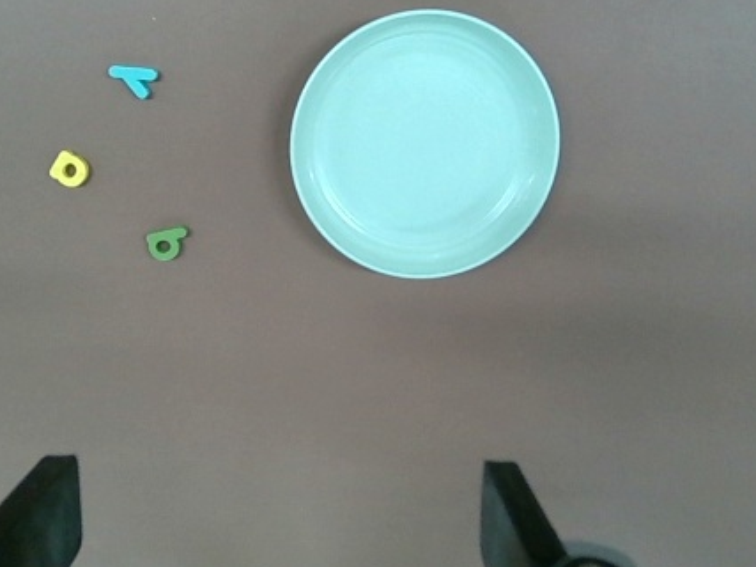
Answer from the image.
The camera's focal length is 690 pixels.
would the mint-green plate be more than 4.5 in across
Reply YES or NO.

YES

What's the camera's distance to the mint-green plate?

approximately 20.7 in

